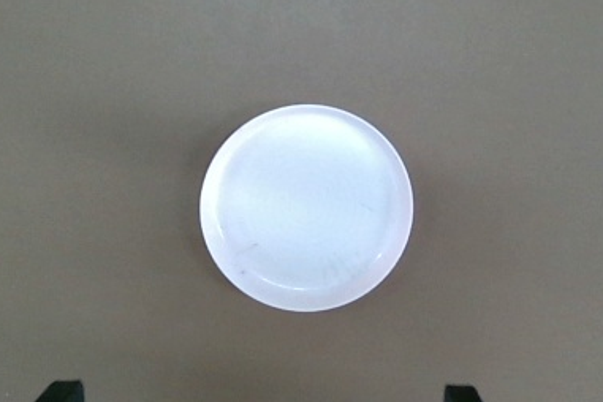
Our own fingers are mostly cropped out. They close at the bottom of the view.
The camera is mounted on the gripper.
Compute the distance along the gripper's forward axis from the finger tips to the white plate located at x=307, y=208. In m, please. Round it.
0.39
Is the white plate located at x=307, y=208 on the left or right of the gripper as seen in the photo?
right
